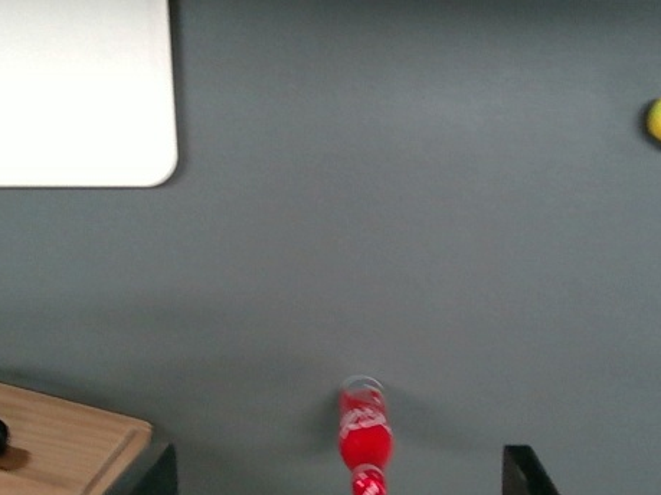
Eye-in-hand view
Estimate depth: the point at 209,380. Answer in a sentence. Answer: The point at 209,380 is at a depth of 639 millimeters.
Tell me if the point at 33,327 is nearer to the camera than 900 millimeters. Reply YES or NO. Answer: YES
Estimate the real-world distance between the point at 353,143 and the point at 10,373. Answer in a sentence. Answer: The distance of the point at 353,143 from the point at 10,373 is about 462 millimeters.
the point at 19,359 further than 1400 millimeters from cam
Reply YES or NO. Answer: NO
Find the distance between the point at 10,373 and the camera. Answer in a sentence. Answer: Judging by eye, the point at 10,373 is 640 millimeters from the camera.
